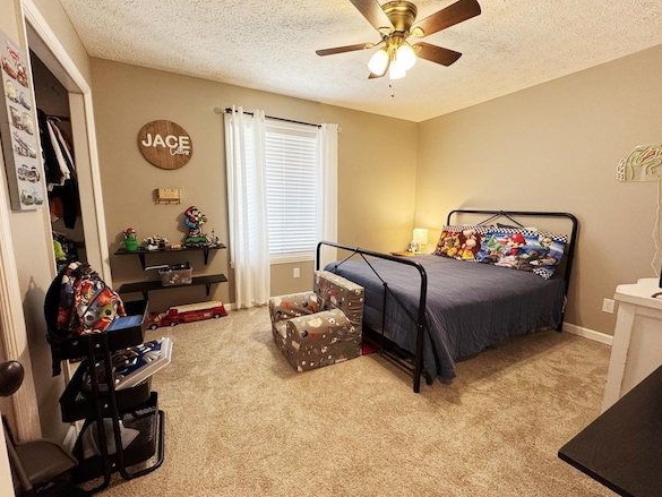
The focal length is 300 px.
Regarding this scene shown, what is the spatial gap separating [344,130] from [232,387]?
332 centimetres

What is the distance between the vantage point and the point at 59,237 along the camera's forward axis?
105 inches

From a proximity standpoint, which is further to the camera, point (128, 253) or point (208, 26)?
point (128, 253)

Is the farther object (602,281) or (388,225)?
(388,225)

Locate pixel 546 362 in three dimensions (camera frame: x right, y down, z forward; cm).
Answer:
(173, 92, 239)

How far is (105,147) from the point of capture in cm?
282

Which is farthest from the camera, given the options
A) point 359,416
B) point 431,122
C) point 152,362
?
point 431,122

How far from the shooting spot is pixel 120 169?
2.89m

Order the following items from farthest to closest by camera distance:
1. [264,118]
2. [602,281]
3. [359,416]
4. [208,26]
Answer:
[264,118]
[602,281]
[208,26]
[359,416]

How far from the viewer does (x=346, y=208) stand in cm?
420

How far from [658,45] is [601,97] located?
0.43m

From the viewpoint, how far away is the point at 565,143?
293 centimetres

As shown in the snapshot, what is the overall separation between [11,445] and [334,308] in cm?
193

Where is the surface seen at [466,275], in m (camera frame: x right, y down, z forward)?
(1.21, 0.24, 2.66)

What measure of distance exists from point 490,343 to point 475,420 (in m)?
0.72

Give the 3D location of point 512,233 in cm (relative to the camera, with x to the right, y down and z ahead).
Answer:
(192, -16, 316)

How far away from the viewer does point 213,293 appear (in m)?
3.49

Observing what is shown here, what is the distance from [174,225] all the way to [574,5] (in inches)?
145

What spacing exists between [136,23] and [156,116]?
2.96 feet

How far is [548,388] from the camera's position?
2.06 metres

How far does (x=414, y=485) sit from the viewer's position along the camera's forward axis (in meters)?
1.36

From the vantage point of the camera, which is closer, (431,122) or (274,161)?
(274,161)

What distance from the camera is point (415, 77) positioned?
299 cm
